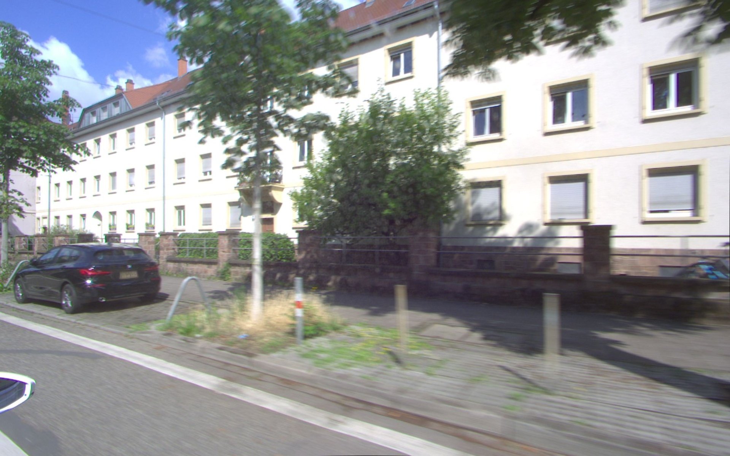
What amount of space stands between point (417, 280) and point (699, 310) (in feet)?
16.6

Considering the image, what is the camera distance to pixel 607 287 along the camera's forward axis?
6862mm

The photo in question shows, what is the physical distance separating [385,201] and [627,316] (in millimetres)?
6748

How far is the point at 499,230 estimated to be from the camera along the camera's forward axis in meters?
13.7

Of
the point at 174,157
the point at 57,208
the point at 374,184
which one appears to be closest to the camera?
the point at 374,184

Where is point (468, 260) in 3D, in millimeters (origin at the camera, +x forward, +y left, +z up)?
(14260, -3948, -936)

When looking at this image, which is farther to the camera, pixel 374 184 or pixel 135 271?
pixel 374 184

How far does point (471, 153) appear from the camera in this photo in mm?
14243

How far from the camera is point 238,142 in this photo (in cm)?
635

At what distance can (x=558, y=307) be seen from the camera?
7214 mm

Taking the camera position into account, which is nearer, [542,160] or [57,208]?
[542,160]

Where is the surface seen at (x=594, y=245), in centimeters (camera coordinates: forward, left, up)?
(696, -428, -19)

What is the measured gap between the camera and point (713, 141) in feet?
34.7

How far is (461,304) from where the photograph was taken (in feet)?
26.5

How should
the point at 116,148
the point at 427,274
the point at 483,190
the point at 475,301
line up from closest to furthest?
1. the point at 475,301
2. the point at 427,274
3. the point at 483,190
4. the point at 116,148

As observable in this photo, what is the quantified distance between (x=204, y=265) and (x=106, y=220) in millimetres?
22830

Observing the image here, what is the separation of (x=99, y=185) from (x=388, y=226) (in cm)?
2815

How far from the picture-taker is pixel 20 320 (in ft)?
23.8

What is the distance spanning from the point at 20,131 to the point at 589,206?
19.1m

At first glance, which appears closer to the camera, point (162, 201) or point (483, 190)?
point (483, 190)

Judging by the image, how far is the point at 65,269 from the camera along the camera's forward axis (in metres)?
7.94

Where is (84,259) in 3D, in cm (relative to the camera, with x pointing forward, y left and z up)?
(796, 600, -50)

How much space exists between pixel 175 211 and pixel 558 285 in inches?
955
